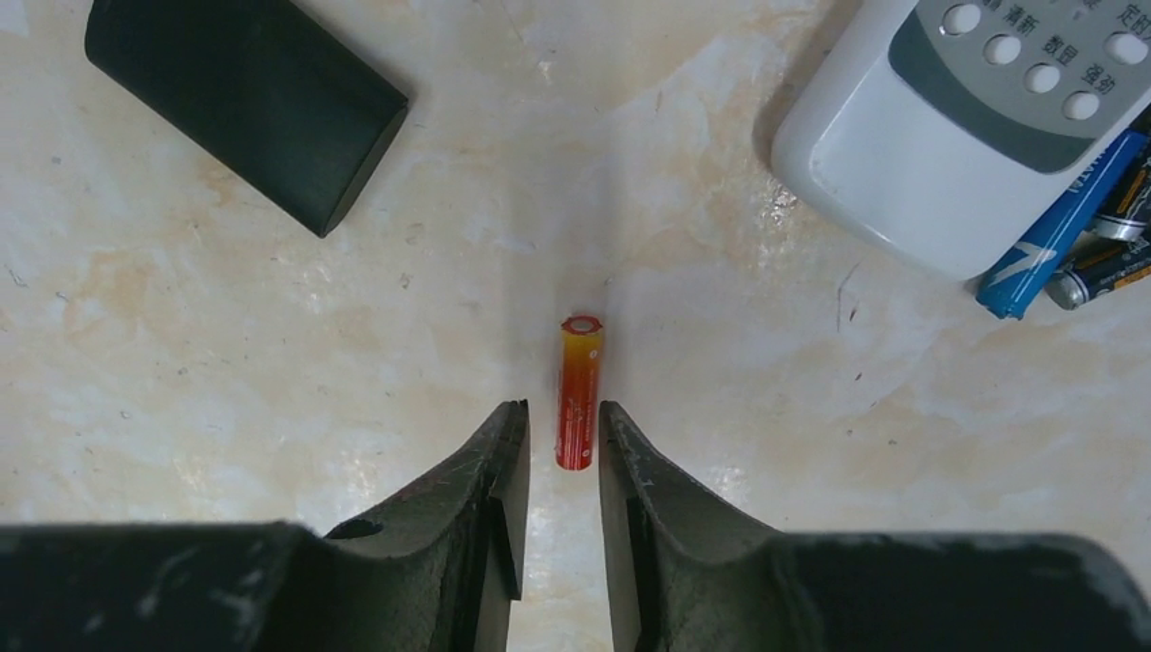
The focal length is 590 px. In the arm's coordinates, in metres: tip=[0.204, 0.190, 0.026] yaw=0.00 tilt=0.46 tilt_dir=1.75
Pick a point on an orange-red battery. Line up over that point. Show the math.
Orange-red battery: at (581, 332)
Going straight down, the gripper lands at: (562, 396)
Offset right in the image ≈ 0.004 m
Offset up in the image ≈ 0.019 m
Image right, in the arm's axes = (cos(yaw), sin(yaw)) = (cos(0.00), sin(0.00)) = (1.000, 0.000)
Image up, in the arm's axes = (-sin(yaw), cos(yaw)) = (0.000, 1.000)
Move = offset right × image right + offset up × image up = 0.004 × (1.000, 0.000) + 0.019 × (0.000, 1.000) = (0.004, 0.019) m
Target = tip + move = (0.204, 0.190) + (0.004, 0.019) = (0.208, 0.209) m
Distance to move = √(0.004² + 0.019²) = 0.019 m
Lined up to begin with (within 0.02 m)? 0.019 < 0.02, so yes
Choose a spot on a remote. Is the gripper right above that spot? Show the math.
Remote: at (969, 98)
Going straight down, the gripper lands at: (562, 396)
Offset right in the image ≈ 0.077 m
Offset up in the image ≈ 0.076 m
Image right, in the arm's axes = (cos(yaw), sin(yaw)) = (cos(0.00), sin(0.00)) = (1.000, 0.000)
Image up, in the arm's axes = (-sin(yaw), cos(yaw)) = (0.000, 1.000)
Move = offset right × image right + offset up × image up = 0.077 × (1.000, 0.000) + 0.076 × (0.000, 1.000) = (0.077, 0.076) m
Target = tip + move = (0.204, 0.190) + (0.077, 0.076) = (0.281, 0.266) m
Distance to move = √(0.077² + 0.076²) = 0.108 m
Lined up (within 0.02 m)? 0.108 ≥ 0.02, so no
